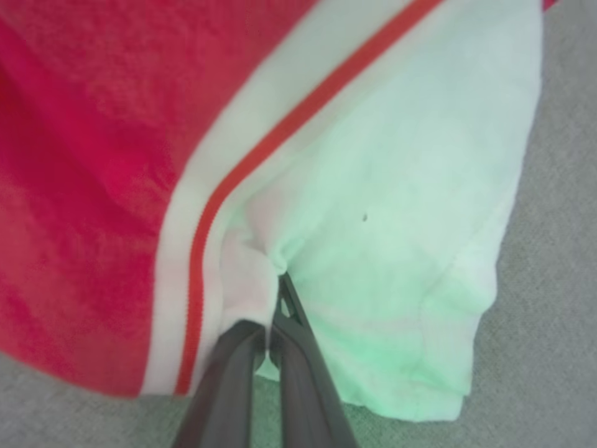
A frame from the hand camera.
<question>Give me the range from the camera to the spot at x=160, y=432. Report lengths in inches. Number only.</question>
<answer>3.5</answer>
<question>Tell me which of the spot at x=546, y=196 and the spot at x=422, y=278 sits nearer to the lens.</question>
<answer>spot at x=422, y=278</answer>
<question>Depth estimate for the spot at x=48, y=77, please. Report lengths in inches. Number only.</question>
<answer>3.0</answer>
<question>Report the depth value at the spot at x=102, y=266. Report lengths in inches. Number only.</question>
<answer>3.1</answer>
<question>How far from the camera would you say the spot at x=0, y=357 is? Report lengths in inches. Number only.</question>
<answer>3.0</answer>
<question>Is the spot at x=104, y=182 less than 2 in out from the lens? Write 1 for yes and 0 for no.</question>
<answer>0</answer>
